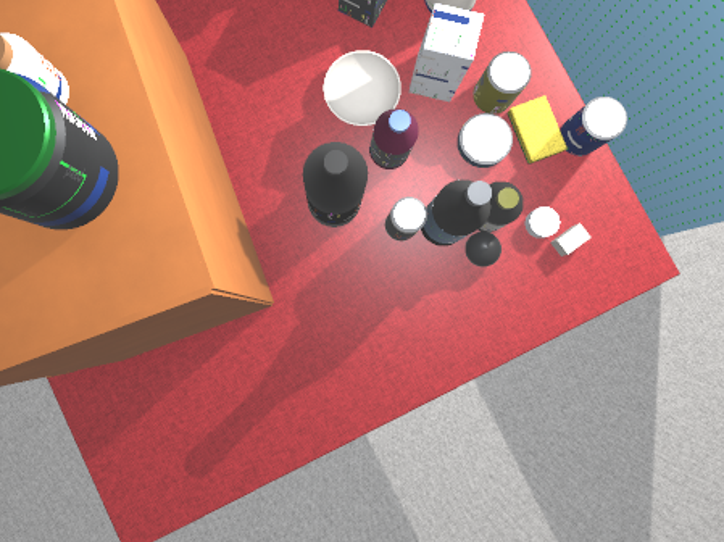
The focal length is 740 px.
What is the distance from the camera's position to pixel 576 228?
1.202 m

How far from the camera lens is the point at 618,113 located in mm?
1127

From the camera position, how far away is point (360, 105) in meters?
1.231

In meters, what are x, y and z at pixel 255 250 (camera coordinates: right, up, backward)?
(-0.175, 0.033, -1.211)

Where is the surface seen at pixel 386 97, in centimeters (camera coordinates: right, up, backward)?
(4.0, 28.9, -123.0)

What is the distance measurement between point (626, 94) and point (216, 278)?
1.478 meters

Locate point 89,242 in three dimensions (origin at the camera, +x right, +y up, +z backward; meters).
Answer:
(-0.217, 0.022, -0.576)

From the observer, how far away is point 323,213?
3.556 ft

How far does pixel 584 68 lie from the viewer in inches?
76.25

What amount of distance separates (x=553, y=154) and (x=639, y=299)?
3.084ft

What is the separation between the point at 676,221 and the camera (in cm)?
189.8

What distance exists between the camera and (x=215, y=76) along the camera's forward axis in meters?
1.228

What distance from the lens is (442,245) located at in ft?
4.014

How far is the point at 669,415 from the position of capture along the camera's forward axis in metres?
2.010

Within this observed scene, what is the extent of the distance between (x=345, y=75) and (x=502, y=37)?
27.1cm
